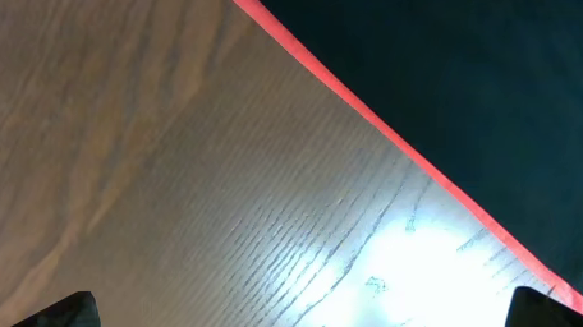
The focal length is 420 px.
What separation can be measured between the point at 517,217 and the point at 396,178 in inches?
3.63

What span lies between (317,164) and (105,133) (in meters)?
0.144

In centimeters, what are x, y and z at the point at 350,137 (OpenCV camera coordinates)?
(4.0, -1.8, 28.0)

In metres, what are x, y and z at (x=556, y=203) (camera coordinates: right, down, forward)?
(0.187, 0.028, 0.286)

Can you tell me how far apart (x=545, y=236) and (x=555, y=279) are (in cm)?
3.9

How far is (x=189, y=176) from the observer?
28.8 cm

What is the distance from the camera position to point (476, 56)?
0.857ft

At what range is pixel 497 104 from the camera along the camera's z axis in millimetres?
269

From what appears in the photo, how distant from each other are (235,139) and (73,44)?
11.8cm

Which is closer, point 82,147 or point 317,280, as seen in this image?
point 82,147

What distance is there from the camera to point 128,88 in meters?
0.272

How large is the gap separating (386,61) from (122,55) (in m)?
0.168

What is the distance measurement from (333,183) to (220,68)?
10.7 cm

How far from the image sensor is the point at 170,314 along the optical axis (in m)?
0.315

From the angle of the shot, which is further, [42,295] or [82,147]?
[42,295]

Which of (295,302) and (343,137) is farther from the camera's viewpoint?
(295,302)

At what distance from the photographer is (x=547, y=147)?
0.905ft

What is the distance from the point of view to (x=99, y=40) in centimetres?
26.4

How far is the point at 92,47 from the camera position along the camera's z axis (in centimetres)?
26.6

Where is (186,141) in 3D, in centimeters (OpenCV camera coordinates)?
(-7.1, -1.5, 28.1)

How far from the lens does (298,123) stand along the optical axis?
27.8 cm
